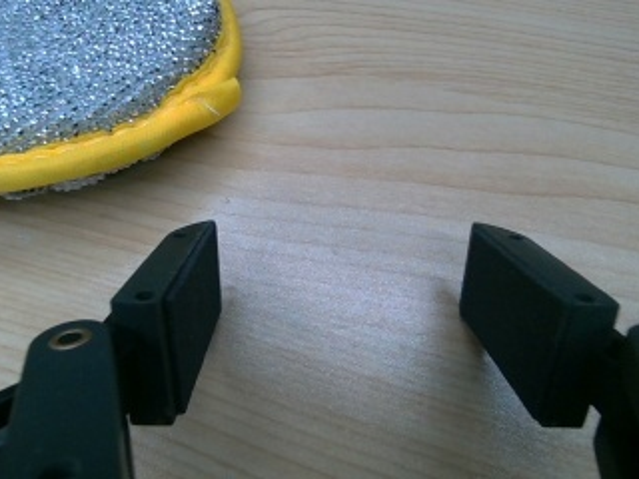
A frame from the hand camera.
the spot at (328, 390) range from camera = 10.0 cm.
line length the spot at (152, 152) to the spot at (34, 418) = 7.6 cm.
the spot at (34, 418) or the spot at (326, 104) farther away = The spot at (326, 104).
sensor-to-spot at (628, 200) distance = 12.8 cm.
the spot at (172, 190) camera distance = 12.4 cm.
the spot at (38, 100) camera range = 10.1 cm.
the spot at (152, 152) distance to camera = 11.0 cm.
